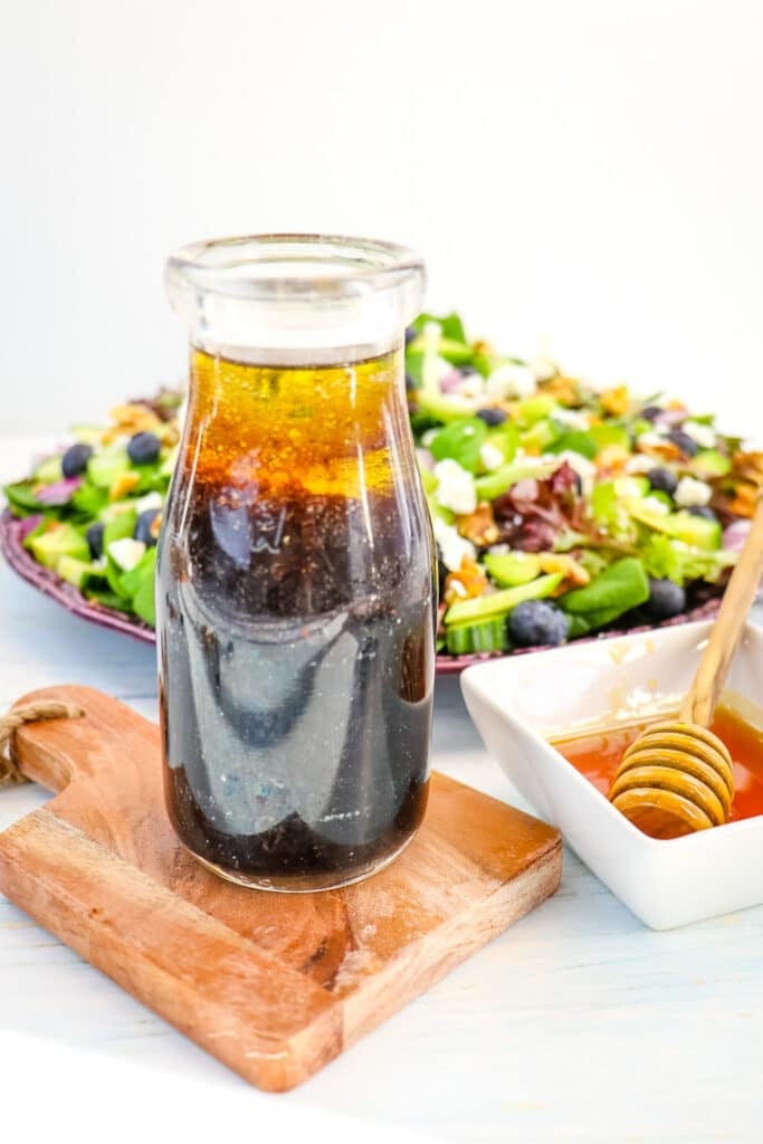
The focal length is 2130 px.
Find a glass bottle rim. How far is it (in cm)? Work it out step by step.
Pixel: (294, 267)
Opposite edges: (165, 267), (422, 267)
Apparent span = 422 - 165 = 257 px
Physical span ≈ 5.6 cm
Distance = focal length · physical span / apparent span = 2130 · 5.6 / 257 = 46.4 cm
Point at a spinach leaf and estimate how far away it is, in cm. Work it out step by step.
Pixel: (609, 592)
Opposite edges: (568, 613), (646, 573)
Apparent span = √((646 - 568)² + (613 - 573)²) = 88 px
Physical span ≈ 2.6 cm
Distance = focal length · physical span / apparent span = 2130 · 2.6 / 88 = 62.9 cm
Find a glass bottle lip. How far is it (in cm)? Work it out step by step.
Pixel: (295, 296)
Opposite edges: (168, 292), (421, 296)
Apparent span = √((421 - 168)² + (296 - 292)²) = 253 px
Physical span ≈ 5.3 cm
Distance = focal length · physical span / apparent span = 2130 · 5.3 / 253 = 44.6 cm
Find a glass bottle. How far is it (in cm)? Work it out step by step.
Pixel: (294, 564)
Opposite edges: (294, 235), (294, 889)
Apparent span = 889 - 235 = 654 px
Physical span ≈ 14.2 cm
Distance = focal length · physical span / apparent span = 2130 · 14.2 / 654 = 46.2 cm
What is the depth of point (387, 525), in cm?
46.2
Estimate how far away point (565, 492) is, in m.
0.676
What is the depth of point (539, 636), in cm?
61.1
